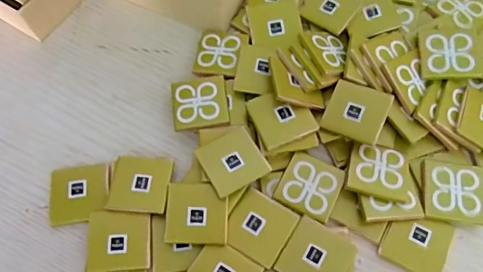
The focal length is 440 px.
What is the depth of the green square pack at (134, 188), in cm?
27.0
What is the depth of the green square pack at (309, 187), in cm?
26.8
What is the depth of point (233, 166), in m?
0.26
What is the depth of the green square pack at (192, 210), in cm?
25.8
